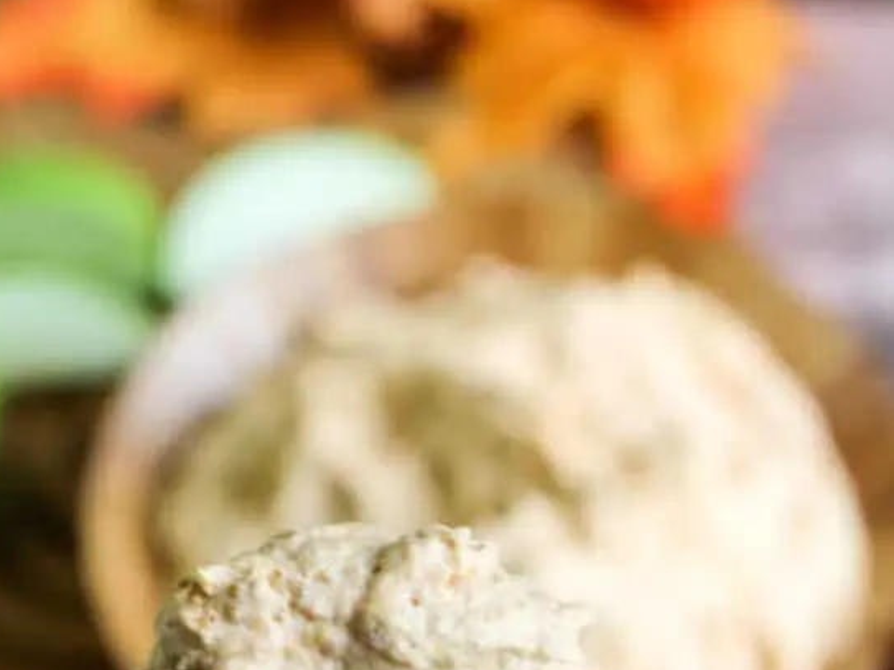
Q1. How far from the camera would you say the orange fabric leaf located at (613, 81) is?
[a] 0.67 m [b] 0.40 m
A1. a

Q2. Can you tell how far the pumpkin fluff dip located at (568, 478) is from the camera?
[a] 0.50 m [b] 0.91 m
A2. a

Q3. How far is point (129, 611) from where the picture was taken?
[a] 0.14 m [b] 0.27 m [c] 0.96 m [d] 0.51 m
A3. d

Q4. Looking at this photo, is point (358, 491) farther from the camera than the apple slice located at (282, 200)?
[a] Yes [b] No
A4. b

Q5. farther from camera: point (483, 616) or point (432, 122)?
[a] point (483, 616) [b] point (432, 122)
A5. b

